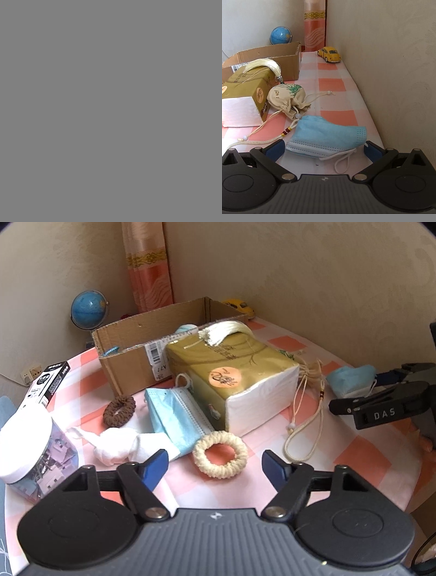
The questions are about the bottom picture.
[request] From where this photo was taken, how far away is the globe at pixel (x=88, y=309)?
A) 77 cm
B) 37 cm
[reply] A
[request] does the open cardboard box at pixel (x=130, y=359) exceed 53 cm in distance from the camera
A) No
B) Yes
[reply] A
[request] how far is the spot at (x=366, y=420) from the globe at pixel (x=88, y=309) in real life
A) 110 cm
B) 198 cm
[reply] A
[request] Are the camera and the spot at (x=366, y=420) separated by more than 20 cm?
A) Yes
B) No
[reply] B
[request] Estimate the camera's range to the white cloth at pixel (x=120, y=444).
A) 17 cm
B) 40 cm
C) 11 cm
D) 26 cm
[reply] A
